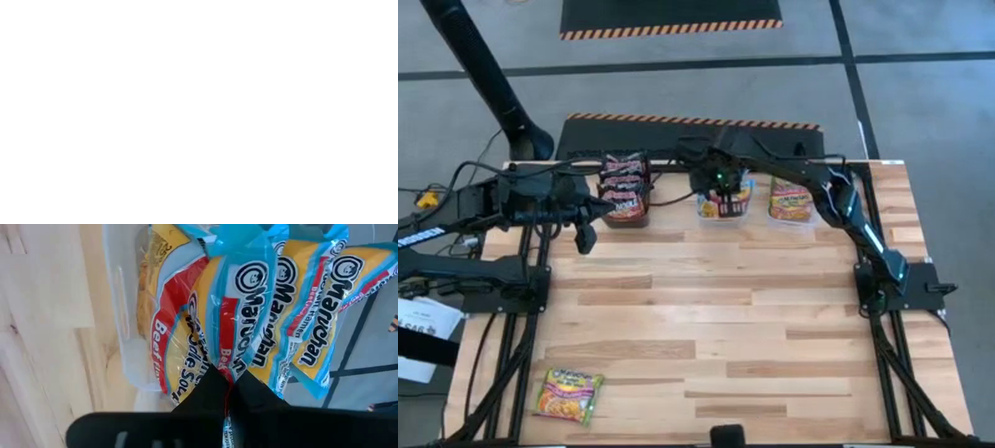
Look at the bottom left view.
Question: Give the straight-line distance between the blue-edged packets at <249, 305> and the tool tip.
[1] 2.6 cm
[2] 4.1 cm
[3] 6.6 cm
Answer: 2

